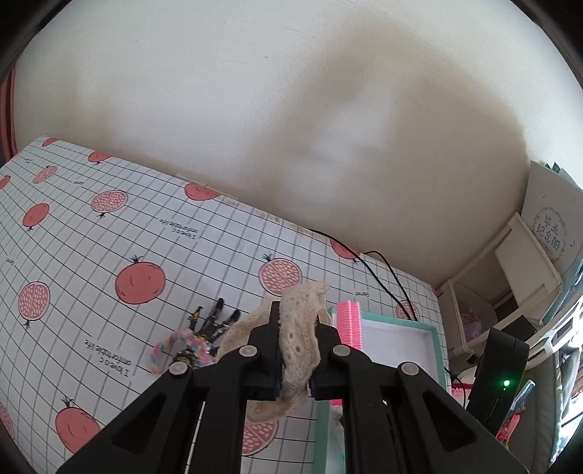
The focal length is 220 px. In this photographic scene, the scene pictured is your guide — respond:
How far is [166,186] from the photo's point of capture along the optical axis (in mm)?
353

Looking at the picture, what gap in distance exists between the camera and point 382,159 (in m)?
0.366

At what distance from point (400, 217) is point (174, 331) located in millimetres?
462

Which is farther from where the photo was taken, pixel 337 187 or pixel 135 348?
pixel 337 187

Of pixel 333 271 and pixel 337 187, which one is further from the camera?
pixel 337 187

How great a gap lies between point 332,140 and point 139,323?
406mm

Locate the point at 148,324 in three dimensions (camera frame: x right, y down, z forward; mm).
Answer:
(-164, 85, 211)

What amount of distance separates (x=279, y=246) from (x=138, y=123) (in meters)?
0.433

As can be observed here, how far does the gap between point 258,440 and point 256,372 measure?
19.2cm

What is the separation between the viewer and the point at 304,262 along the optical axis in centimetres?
36.6

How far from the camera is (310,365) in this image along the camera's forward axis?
7.5cm

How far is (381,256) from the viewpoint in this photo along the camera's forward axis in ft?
1.533

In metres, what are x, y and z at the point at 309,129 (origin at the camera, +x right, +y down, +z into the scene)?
(0.032, -0.215, 0.353)

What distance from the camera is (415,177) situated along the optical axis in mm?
374

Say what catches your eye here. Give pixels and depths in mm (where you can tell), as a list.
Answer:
- cream lace scrunchie [301, 350]
- roller [348, 320]: 205 mm
- pomegranate-print tablecloth [109, 237]: 250 mm
- pastel braided hair tie [171, 350]

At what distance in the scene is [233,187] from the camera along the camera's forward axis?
0.459 m

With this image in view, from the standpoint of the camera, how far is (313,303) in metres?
0.103

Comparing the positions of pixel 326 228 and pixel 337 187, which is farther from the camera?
pixel 326 228
